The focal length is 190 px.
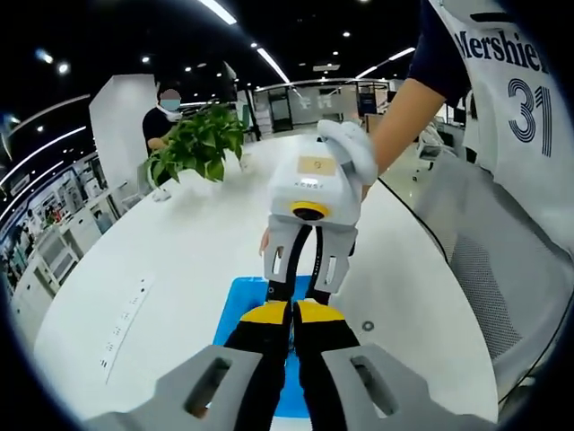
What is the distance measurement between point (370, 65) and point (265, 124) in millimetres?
3840

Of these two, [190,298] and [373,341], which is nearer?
[373,341]

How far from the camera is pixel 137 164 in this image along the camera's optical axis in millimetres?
2181

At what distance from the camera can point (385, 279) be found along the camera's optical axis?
0.26 metres

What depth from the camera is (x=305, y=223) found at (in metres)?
0.17

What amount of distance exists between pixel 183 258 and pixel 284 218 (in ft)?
1.04

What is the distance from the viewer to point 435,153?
1.69 metres

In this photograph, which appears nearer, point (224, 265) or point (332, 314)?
point (332, 314)

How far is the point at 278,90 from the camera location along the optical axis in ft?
16.35

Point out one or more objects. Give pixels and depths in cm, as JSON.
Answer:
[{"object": "green leafy potted plant", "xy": [196, 148], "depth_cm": 51.8}]

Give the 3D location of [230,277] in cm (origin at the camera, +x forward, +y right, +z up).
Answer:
(30.9, -10.5, -10.7)

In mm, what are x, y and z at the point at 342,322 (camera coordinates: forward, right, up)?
(78, 25, -50)

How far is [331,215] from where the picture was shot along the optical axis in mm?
136

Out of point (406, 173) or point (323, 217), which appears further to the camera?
point (406, 173)

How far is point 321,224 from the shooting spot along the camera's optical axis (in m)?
0.17

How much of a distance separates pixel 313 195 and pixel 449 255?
0.34 m

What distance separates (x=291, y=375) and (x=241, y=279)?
140mm

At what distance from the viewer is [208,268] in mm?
337
